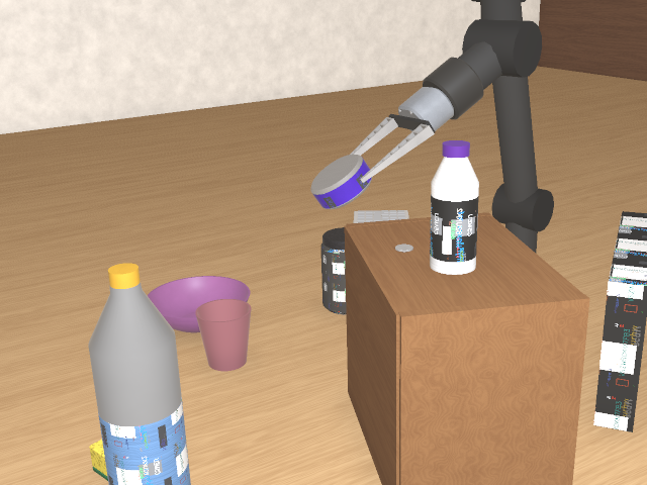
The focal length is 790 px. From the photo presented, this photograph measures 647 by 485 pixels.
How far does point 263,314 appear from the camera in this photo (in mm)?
1412

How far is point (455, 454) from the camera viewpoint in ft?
2.83

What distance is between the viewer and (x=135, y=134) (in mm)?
2884

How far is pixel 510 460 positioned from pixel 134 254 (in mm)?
1067

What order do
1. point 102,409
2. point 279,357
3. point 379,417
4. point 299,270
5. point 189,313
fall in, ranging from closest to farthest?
1. point 102,409
2. point 379,417
3. point 279,357
4. point 189,313
5. point 299,270

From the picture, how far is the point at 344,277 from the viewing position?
4.496 ft

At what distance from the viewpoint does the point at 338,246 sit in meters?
1.36

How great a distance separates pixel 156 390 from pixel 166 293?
0.63 meters

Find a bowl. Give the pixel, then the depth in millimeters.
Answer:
(192,296), 1445 millimeters

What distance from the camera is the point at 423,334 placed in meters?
0.81

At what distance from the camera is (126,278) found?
2.571 ft

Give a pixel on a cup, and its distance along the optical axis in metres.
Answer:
(224, 334), 1.192 metres

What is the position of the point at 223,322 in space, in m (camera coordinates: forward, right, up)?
(1.182, -0.149, -0.120)

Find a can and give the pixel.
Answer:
(341, 182)

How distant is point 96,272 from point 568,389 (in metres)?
1.07

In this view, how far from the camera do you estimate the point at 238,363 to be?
122.5cm

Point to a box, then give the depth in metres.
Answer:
[624, 326], 0.995 metres

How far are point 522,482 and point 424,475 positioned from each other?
117mm

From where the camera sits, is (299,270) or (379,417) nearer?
(379,417)

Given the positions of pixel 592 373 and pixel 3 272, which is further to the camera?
pixel 3 272

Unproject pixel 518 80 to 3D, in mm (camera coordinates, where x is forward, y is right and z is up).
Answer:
(1318, 324, 270)
